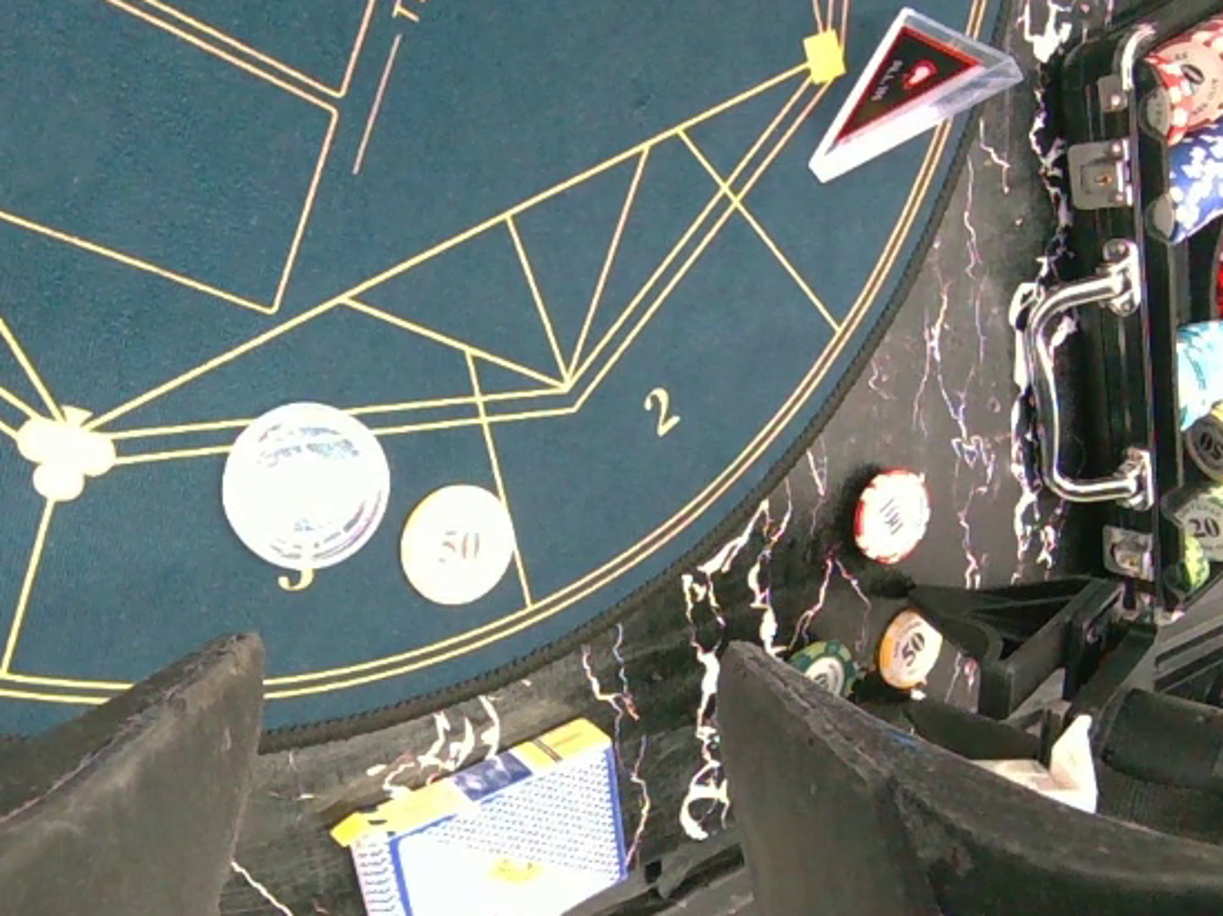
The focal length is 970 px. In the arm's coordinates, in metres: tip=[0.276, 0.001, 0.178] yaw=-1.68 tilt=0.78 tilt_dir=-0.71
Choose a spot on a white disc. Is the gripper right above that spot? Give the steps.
White disc: pixel (460, 538)
Where the gripper would land: (226, 482)
Gap right in the picture ≈ 0.074 m
Gap up in the picture ≈ -0.025 m
Picture right, in the arm's axes = (cos(yaw), sin(yaw)) = (cos(-1.68), sin(-1.68)) = (-0.109, -0.994)
Picture up, in the arm's axes = (-sin(yaw), cos(yaw)) = (0.994, -0.109)
Move = gap right · picture right + gap up · picture up = 0.074 · (-0.109, -0.994) + (-0.025) · (0.994, -0.109) = (-0.033, -0.071) m
New position = tip + move = (0.276, 0.001) + (-0.033, -0.071) = (0.243, -0.070) m
Distance to move = √((-0.033)² + (-0.071)²) = 0.078 m
Lined up (within 0.02 m)? 0.078 ≥ 0.02, so no
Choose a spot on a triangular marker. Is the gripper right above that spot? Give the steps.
Triangular marker: pixel (932, 70)
Where the gripper would land: (226, 482)
Gap right in the picture ≈ 0.248 m
Gap up in the picture ≈ 0.132 m
Picture right, in the arm's axes = (cos(yaw), sin(yaw)) = (cos(-1.68), sin(-1.68)) = (-0.109, -0.994)
Picture up, in the arm's axes = (-sin(yaw), cos(yaw)) = (0.994, -0.109)
Move = gap right · picture right + gap up · picture up = 0.248 · (-0.109, -0.994) + 0.132 · (0.994, -0.109) = (0.104, -0.261) m
New position = tip + move = (0.276, 0.001) + (0.104, -0.261) = (0.380, -0.260) m
Distance to move = √(0.104² + (-0.261)²) = 0.281 m
Lined up (within 0.02 m)? 0.281 ≥ 0.02, so no
